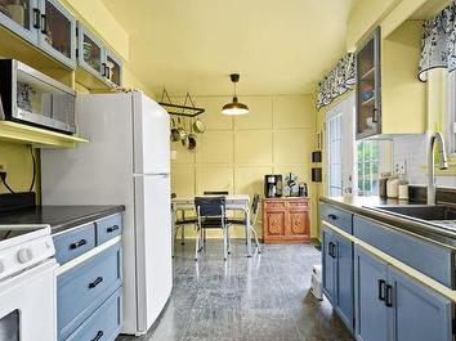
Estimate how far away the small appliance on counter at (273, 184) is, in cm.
547.7
